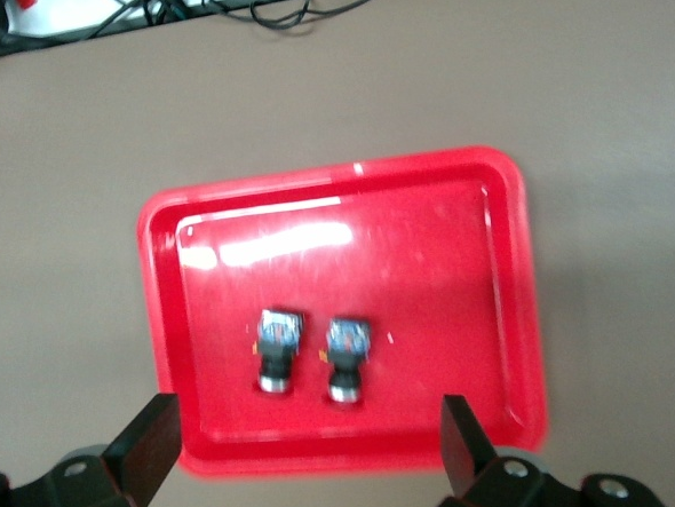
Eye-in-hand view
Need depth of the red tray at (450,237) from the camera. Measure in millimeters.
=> The camera is 386 mm from the red tray at (450,237).
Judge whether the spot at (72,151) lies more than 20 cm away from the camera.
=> yes
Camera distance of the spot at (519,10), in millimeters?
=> Somewhere near 369 mm.
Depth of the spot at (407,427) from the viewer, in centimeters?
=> Approximately 40.0 cm.
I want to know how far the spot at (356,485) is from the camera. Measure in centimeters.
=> Depth: 40.9 cm.
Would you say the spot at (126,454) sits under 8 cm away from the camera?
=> no
